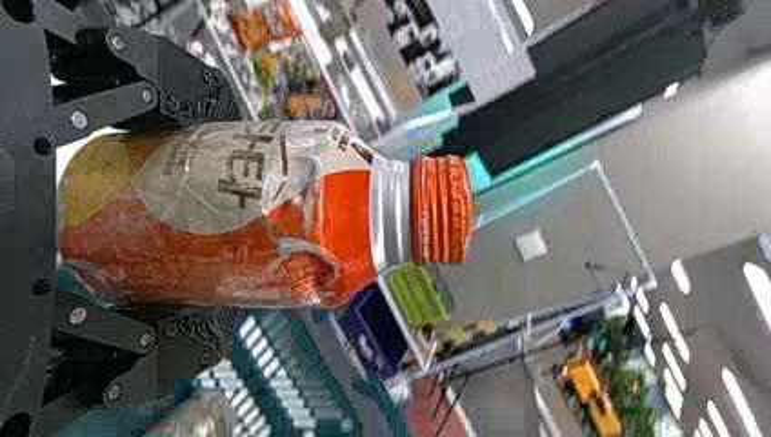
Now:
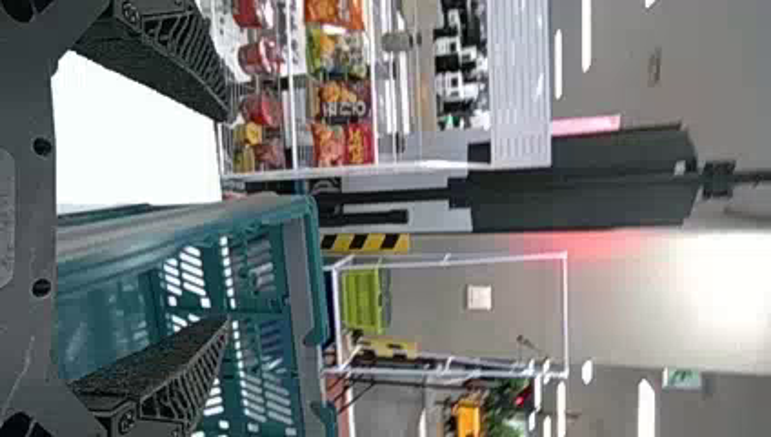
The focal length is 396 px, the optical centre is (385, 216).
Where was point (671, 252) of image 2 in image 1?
[709, 112]
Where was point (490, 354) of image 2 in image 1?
[568, 295]
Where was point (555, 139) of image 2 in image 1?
[531, 49]
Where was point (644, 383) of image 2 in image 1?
[749, 266]
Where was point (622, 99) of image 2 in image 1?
out of view
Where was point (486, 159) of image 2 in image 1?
[469, 98]
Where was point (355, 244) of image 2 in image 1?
hidden
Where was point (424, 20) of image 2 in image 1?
[373, 21]
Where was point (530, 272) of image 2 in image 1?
[571, 197]
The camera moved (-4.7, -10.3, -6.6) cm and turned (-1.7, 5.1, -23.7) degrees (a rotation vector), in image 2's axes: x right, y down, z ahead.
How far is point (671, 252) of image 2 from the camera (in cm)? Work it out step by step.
Same point in image 1: (709, 112)
Lens distortion: small
Corrected for the turn = (709, 112) rotated by (1.7, -5.1, 23.7) degrees = (671, 231)
Parallax in y = 231 - 252 = -21 px
Pixels from centre = 231 - 216 = 15 px
Depth = (focal length * move down - pixels from centre * move ahead) / parallax = (396 * (-10.3) - 15 * (-6.6)) / (-21) = (-4078.8 - (-99)) / (-21) = -3979.8 / (-21) = 189.5 cm
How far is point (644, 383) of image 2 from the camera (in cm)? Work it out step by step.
Same point in image 1: (749, 266)
Lens distortion: small
Corrected for the turn = (749, 266) rotated by (1.7, -5.1, 23.7) degrees = (644, 376)
Parallax in y = 376 - 383 = -7 px, too small to triangulate
Depth by eye ~ 344.9 cm
